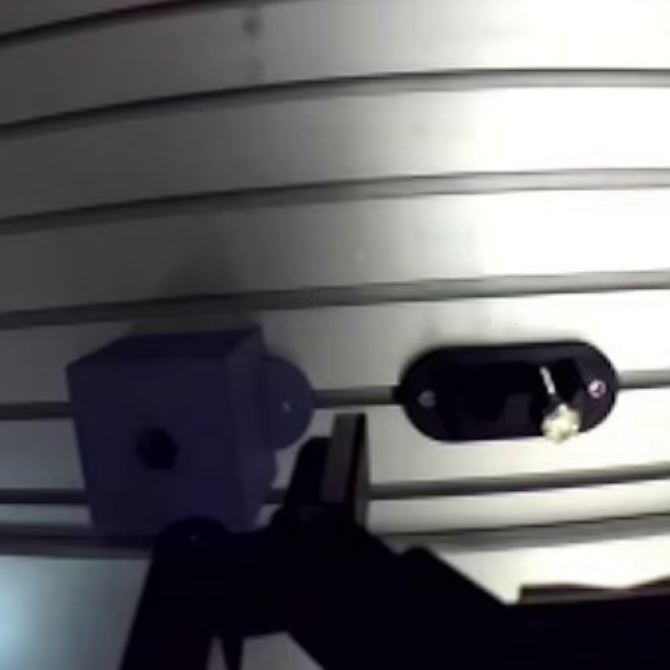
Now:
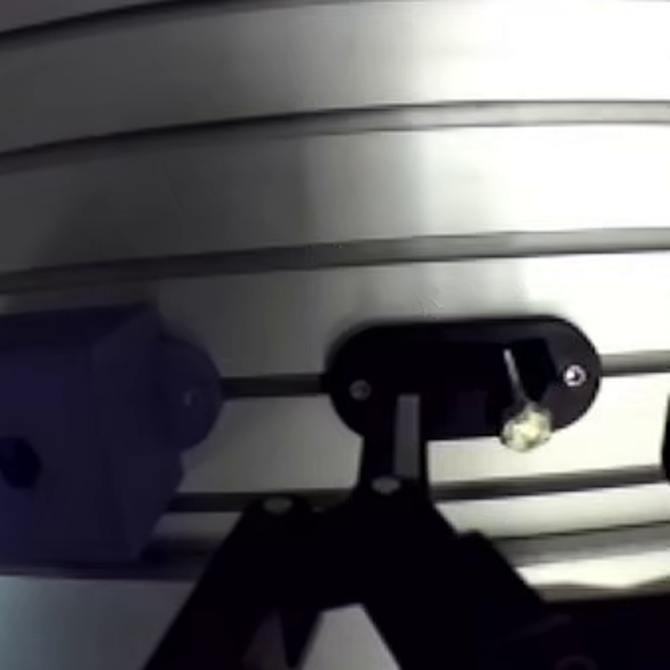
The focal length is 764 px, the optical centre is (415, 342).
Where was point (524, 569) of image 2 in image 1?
[557, 549]
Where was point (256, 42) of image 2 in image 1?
[343, 122]
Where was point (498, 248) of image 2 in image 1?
[537, 287]
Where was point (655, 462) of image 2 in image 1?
[663, 461]
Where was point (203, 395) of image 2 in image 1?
[299, 403]
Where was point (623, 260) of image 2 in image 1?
[635, 296]
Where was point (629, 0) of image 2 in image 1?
[638, 88]
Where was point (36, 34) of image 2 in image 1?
[159, 105]
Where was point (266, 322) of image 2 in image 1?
[351, 345]
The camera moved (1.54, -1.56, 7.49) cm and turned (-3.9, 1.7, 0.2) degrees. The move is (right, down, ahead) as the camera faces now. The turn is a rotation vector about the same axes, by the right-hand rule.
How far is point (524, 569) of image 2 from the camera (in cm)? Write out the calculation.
Match in image 1: (557, 549)
Lens distortion: too large to triangulate
Estimated depth ≈ 30.8 cm
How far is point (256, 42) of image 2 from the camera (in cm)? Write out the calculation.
Match in image 1: (343, 122)
Lens distortion: too large to triangulate
Estimated depth ≈ 26.2 cm
